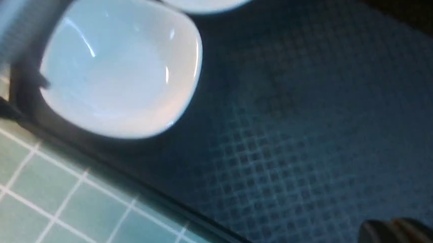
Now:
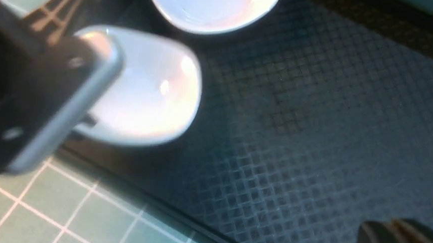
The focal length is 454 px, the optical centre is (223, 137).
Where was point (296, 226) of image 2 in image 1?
[293, 214]
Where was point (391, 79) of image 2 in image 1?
[391, 61]
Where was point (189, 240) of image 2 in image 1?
[183, 229]
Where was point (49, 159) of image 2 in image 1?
[35, 144]
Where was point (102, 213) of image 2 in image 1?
[93, 202]
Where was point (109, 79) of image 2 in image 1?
moved
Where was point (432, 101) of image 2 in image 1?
out of view
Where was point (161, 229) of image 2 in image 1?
[155, 219]
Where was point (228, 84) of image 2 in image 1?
[223, 66]
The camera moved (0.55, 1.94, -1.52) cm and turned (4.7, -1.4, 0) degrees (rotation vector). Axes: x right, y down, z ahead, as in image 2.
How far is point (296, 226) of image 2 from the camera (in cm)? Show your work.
In image 1: (293, 214)
Lens distortion: small
Without the rotation = (293, 214) rotated by (-4.7, 1.4, 0) degrees = (306, 253)
Disparity in y = 253 − 226 = 27 px
Pixels from centre = 253 − 137 = 116 px
Depth = (focal length × move down − pixels from centre × move ahead) / disparity = (454 × 1.94 − 116 × (-1.52)) / 27 = (880.76 − (-176.32)) / 27 = 1057.08 / 27 = 39.2 cm
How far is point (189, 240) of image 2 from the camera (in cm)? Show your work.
In image 1: (183, 229)
Lens distortion: small
Without the rotation = (183, 229) rotated by (-4.7, 1.4, 0) degrees = (193, 268)
Disparity in y = 268 − 240 = 28 px
Pixels from centre = 268 − 137 = 131 px
Depth = (focal length × move down − pixels from centre × move ahead) / disparity = (454 × 1.94 − 131 × (-1.52)) / 28 = (880.76 − (-199.12)) / 28 = 1079.88 / 28 = 38.6 cm
